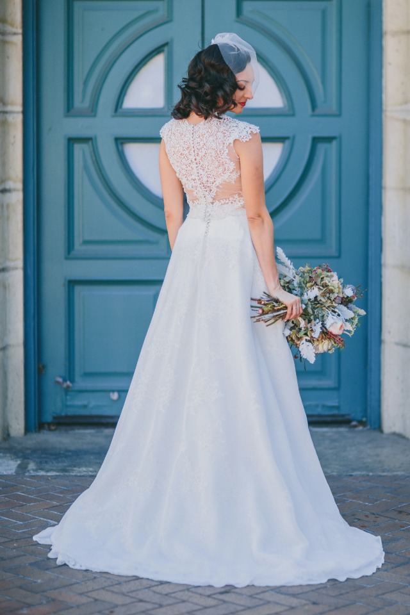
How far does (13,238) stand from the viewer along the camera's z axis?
5.64 metres

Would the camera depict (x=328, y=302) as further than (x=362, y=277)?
No

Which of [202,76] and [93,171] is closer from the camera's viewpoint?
[202,76]

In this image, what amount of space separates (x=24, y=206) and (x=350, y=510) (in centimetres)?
286

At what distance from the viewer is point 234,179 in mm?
3697

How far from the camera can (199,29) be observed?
18.7 feet

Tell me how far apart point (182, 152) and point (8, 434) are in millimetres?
2741

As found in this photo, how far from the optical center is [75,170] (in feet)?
19.1

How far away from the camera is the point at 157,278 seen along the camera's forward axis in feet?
19.1

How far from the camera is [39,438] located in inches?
224

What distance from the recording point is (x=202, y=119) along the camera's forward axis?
3686 mm

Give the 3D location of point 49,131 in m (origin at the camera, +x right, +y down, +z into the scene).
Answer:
(-1.02, -1.16, 5.77)

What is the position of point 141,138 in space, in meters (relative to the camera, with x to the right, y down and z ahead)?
(-0.41, -1.11, 5.77)

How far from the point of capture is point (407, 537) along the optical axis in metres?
3.89

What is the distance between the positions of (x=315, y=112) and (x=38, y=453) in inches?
110

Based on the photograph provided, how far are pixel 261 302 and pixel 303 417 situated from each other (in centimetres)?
53

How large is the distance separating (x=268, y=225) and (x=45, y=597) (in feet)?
5.66

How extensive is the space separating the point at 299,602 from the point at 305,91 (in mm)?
3575

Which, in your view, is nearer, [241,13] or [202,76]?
[202,76]

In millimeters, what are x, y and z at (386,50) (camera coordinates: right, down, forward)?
(1152, -1631, 5594)

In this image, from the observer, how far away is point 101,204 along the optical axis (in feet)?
19.1
